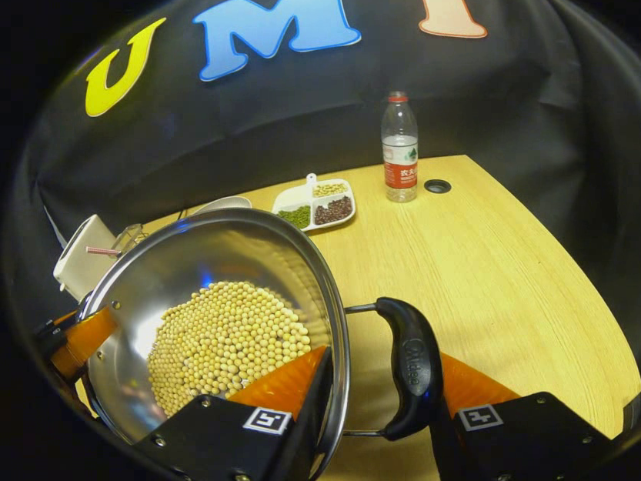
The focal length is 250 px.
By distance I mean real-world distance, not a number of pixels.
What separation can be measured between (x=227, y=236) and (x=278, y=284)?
0.214ft

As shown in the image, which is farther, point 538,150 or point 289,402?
point 538,150

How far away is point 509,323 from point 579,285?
0.485 ft

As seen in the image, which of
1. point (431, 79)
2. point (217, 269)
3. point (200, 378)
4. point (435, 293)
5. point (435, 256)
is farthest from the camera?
point (431, 79)

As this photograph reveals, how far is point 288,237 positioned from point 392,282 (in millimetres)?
197

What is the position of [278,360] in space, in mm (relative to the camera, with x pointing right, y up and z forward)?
(-35, -98, 162)

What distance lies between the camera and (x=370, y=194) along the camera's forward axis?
0.479 m

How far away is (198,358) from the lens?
0.569 ft

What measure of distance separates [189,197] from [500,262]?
2.367 feet

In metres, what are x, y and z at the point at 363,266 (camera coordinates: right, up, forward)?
(0.060, -0.042, 0.343)

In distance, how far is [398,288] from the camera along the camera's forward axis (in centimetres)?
29.8

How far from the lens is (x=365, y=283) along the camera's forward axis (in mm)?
319

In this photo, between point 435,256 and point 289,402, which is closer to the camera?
point 289,402

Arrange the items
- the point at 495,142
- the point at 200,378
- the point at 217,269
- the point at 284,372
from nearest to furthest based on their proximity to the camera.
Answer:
the point at 284,372
the point at 200,378
the point at 217,269
the point at 495,142

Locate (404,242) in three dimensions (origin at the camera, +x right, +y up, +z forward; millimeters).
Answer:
(126, -2, 359)

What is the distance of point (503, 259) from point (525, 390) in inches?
8.27

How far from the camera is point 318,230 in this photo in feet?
1.416

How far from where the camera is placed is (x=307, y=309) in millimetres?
177

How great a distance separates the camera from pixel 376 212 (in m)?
0.429

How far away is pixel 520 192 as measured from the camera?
1.638 feet

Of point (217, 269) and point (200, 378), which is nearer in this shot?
point (200, 378)

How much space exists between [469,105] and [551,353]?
57.8cm

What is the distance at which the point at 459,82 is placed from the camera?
1.252 feet
